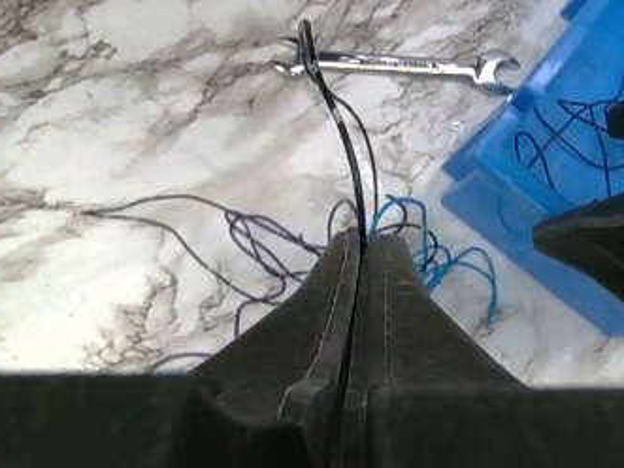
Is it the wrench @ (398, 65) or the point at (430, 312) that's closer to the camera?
point at (430, 312)

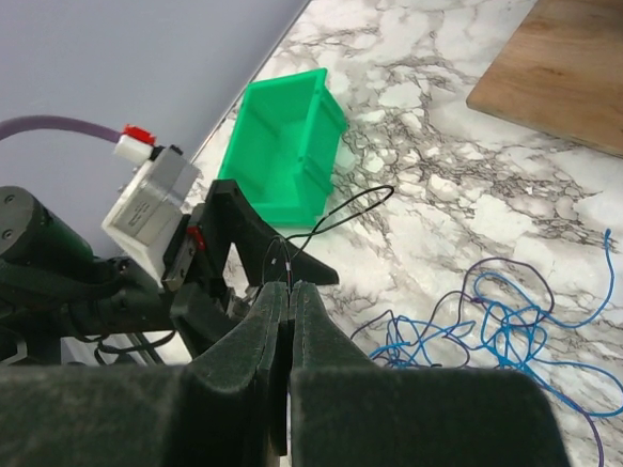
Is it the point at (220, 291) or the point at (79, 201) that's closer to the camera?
point at (220, 291)

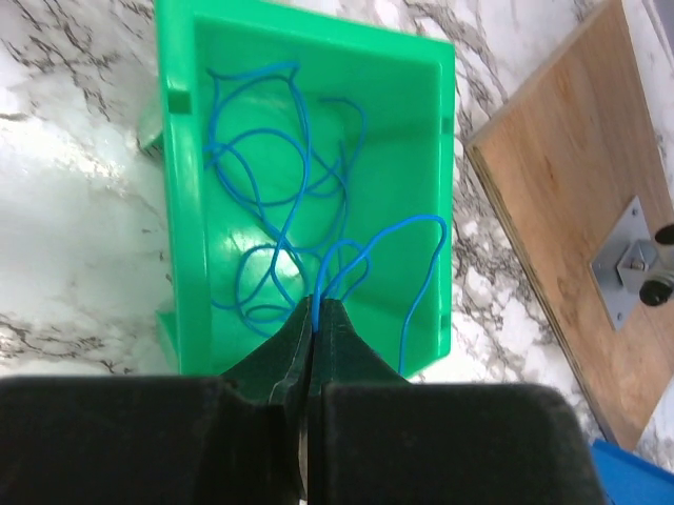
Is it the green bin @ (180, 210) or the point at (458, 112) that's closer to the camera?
green bin @ (180, 210)

